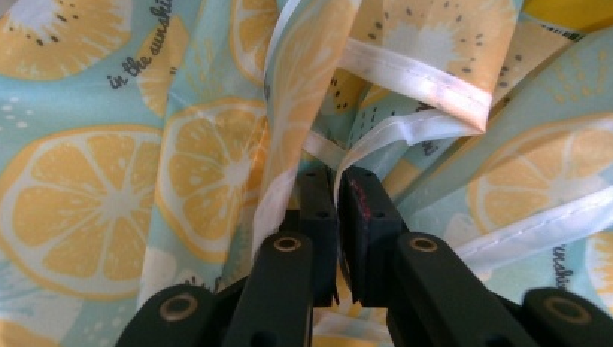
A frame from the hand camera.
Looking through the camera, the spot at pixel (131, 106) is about 13.5 cm away.
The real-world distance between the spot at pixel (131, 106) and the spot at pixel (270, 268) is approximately 10.8 cm.
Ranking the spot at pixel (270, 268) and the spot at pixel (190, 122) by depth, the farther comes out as the spot at pixel (190, 122).
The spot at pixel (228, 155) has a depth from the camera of 14.0 cm.
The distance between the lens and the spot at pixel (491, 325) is 5.1 cm.
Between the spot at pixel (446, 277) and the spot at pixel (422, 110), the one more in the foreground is the spot at pixel (446, 277).
